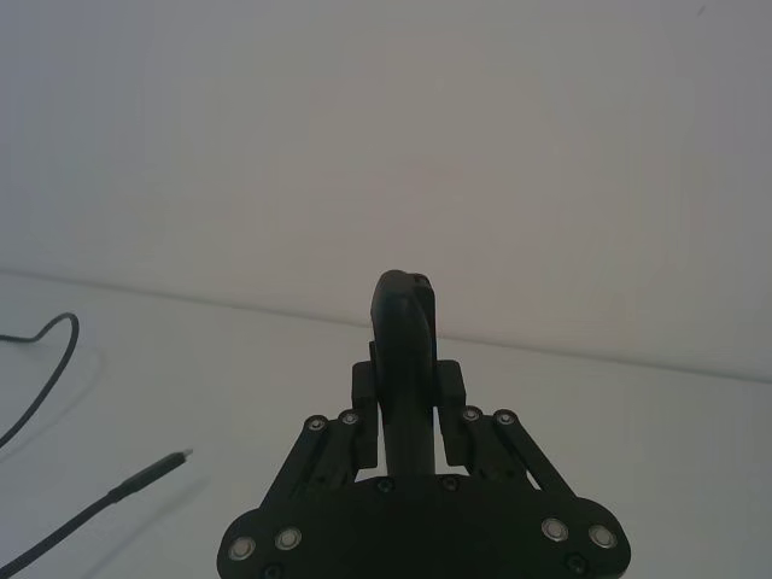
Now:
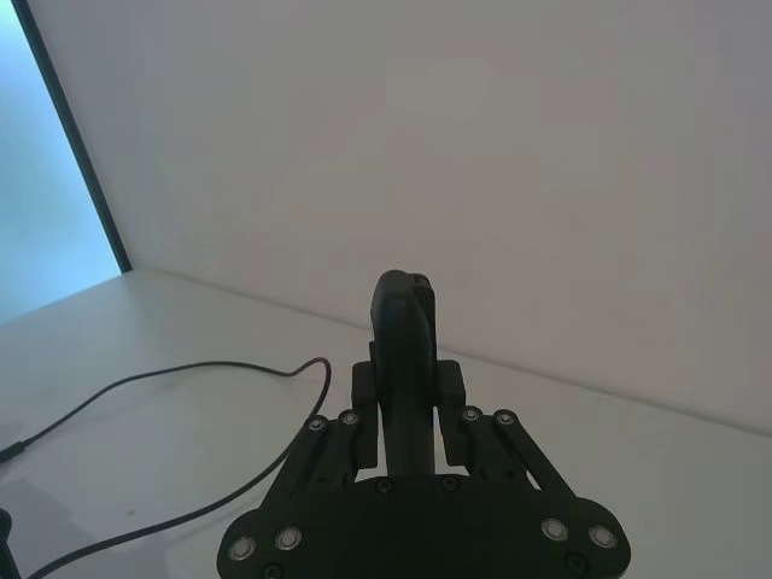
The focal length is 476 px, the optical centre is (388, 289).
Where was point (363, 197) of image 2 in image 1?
[190, 144]
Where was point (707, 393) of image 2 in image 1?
[534, 327]
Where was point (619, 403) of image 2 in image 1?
[461, 345]
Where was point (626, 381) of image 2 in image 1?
[466, 325]
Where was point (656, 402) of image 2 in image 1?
[492, 342]
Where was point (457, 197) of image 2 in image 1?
[298, 141]
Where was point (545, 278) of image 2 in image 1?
[389, 225]
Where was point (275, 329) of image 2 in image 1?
[79, 307]
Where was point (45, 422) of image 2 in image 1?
out of view
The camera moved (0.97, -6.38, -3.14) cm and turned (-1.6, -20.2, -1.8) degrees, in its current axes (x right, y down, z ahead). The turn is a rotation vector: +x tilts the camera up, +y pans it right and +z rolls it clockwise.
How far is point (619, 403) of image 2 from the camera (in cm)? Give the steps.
In image 1: (461, 345)
Lens distortion: small
With the camera's turn undone = (461, 345) rotated by (1.6, 20.2, 1.8) degrees = (648, 343)
Parallax in y = 343 - 403 = -60 px
Pixels from centre = 343 - 289 = 54 px
Depth = (focal length * move down - pixels from centre * move ahead) / parallax = (476 * (-6.38) - 54 * (-3.14)) / (-60) = (-3036.88 - (-169.56)) / (-60) = -2867.32 / (-60) = 47.8 cm
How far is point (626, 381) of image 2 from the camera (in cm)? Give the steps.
In image 1: (466, 325)
Lens distortion: small
With the camera's turn undone = (466, 325) rotated by (1.6, 20.2, 1.8) degrees = (656, 321)
Parallax in y = 321 - 381 = -60 px
Pixels from centre = 321 - 289 = 32 px
Depth = (focal length * move down - pixels from centre * move ahead) / parallax = (476 * (-6.38) - 32 * (-3.14)) / (-60) = (-3036.88 - (-100.48)) / (-60) = -2936.4 / (-60) = 48.9 cm
